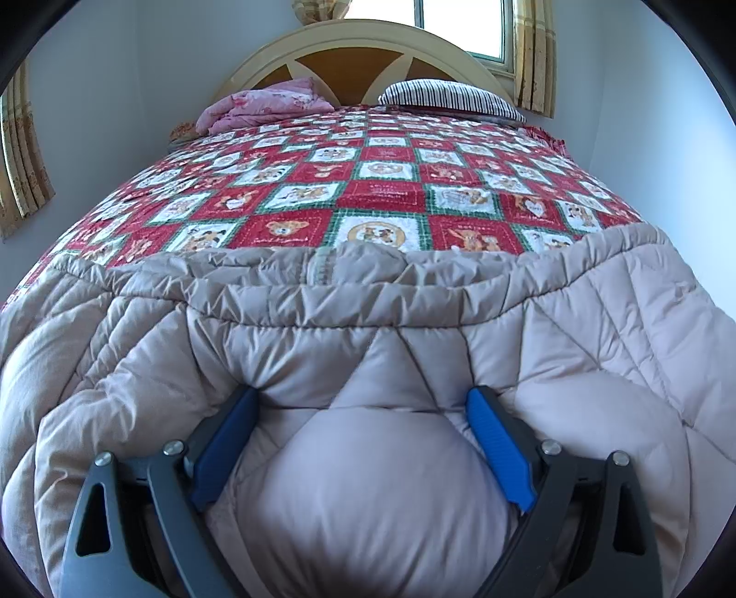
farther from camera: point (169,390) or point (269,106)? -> Point (269,106)
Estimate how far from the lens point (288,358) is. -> 10.9 centimetres
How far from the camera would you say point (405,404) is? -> 10.3 centimetres
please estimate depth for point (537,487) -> 5.3 centimetres
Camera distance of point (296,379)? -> 10.8 centimetres
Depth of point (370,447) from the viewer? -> 8.6 centimetres
